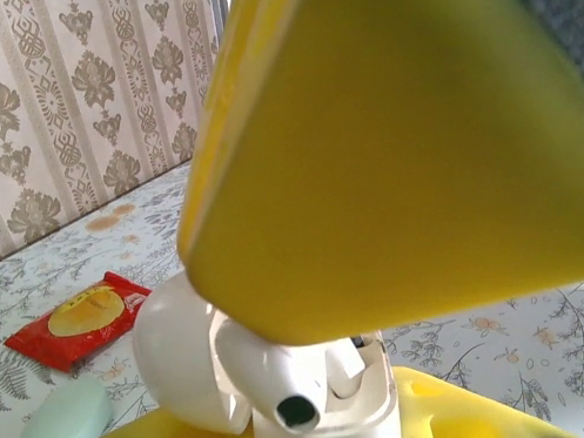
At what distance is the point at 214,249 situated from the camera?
1.55 inches

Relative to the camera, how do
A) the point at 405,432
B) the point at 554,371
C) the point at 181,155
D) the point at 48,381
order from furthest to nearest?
1. the point at 181,155
2. the point at 48,381
3. the point at 554,371
4. the point at 405,432

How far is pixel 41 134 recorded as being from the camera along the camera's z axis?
58.0 centimetres

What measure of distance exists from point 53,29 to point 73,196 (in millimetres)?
207

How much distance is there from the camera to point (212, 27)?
812 mm

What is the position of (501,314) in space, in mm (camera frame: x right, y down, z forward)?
(177, 81, 374)

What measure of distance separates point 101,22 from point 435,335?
57.7cm

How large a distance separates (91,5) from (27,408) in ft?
1.64

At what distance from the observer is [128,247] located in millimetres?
541

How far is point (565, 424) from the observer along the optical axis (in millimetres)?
276

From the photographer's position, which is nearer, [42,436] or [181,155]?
[42,436]

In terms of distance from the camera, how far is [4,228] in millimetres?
556

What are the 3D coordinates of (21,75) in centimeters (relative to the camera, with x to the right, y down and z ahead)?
(-31.1, -16.5, 55.0)

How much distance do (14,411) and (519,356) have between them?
373 mm

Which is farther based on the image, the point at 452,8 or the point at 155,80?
the point at 155,80

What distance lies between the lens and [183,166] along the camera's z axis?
0.77 meters

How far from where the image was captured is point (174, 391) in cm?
5.9

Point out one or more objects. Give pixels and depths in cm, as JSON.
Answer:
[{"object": "round lid", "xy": [181, 355], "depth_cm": 5.7}, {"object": "pale green oval case", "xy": [62, 423], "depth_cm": 29.5}, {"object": "white earbud", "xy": [275, 376], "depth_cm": 5.0}]
